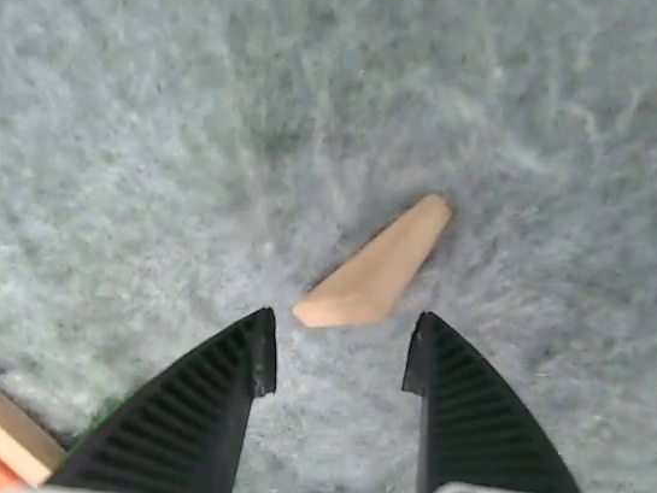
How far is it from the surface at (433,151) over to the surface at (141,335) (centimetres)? 9.3 centimeters
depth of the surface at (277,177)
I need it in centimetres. 13.3 centimeters
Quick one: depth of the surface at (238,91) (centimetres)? 12.7 centimeters
